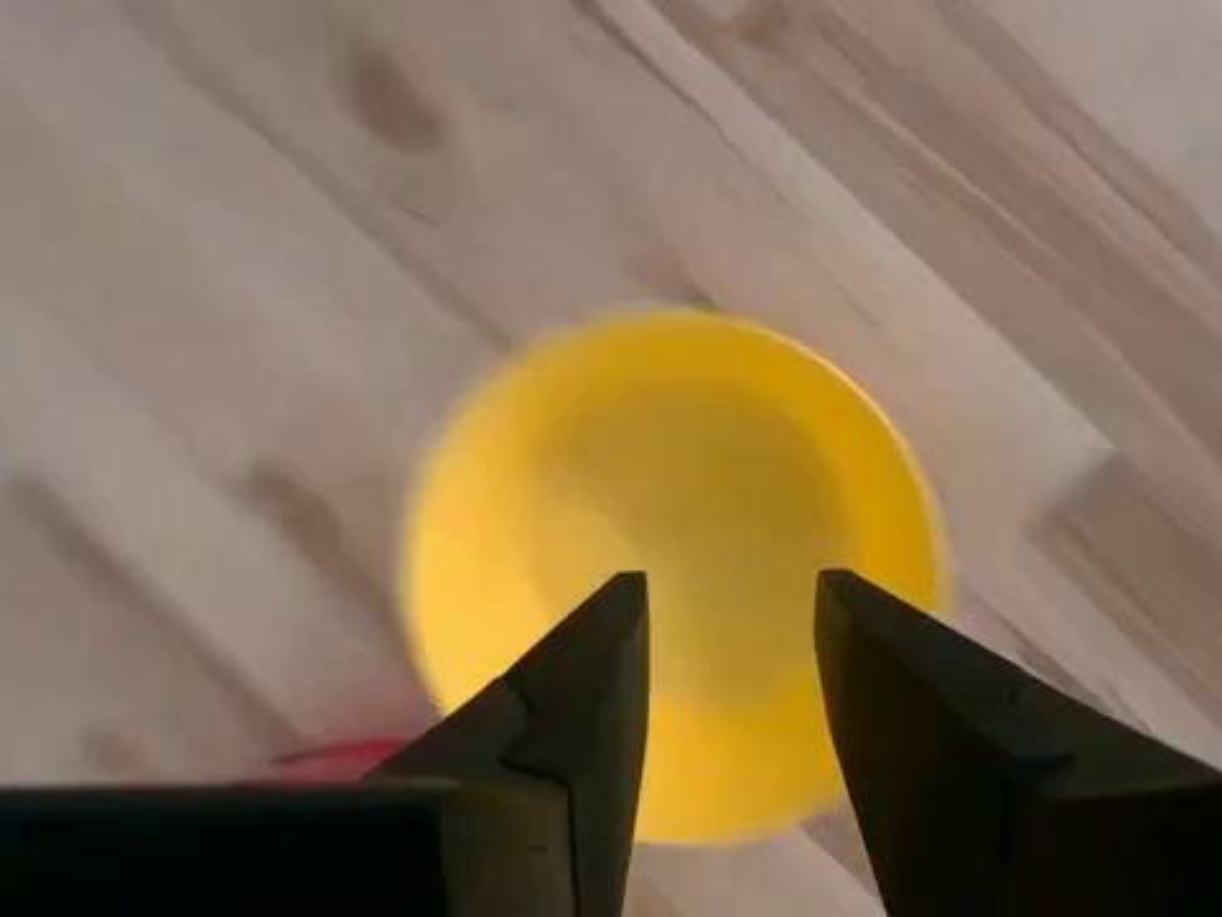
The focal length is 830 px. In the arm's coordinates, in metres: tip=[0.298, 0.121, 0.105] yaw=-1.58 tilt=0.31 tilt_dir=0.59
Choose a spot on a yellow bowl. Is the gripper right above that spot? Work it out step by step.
Yellow bowl: at (675, 551)
Going straight down, the gripper lands at: (784, 489)
Error right in the image ≈ -0.030 m
Error up in the image ≈ -0.017 m
Image right, in the arm's axes = (cos(yaw), sin(yaw)) = (cos(-1.58), sin(-1.58)) = (-0.009, -1.000)
Image up, in the arm's axes = (-sin(yaw), cos(yaw)) = (1.000, -0.009)
Move = error right × image right + error up × image up = -0.030 × (-0.009, -1.000) + (-0.017) × (1.000, -0.009) = (-0.017, 0.030) m
Goal = tip + move = (0.298, 0.121) + (-0.017, 0.030) = (0.281, 0.151) m
Distance to move = √((-0.017)² + 0.030²) = 0.034 m
Lined up (within 0.02 m)? 0.034 ≥ 0.02, so no
